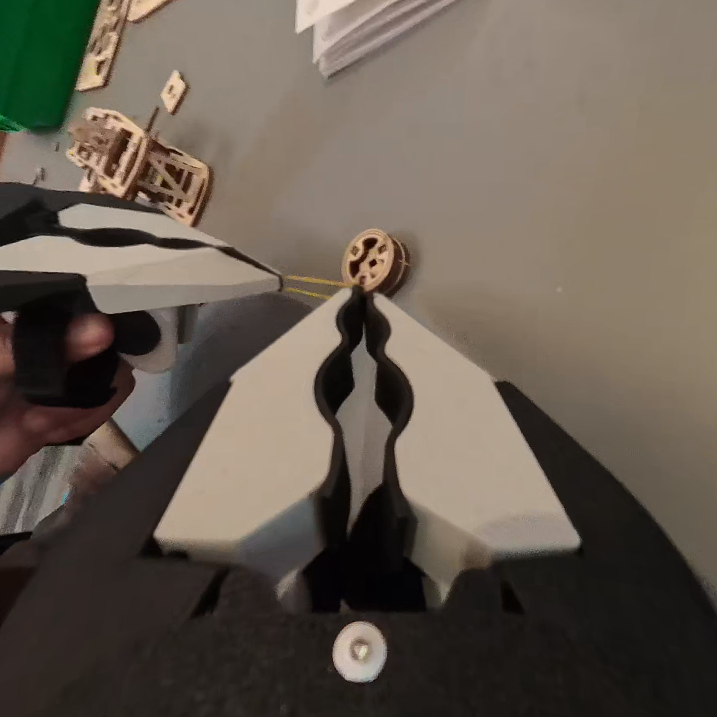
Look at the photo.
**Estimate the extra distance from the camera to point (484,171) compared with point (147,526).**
87 mm

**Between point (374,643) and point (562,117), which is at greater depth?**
point (562,117)

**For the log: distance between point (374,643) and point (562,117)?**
155 mm

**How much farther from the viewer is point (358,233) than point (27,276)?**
41 mm

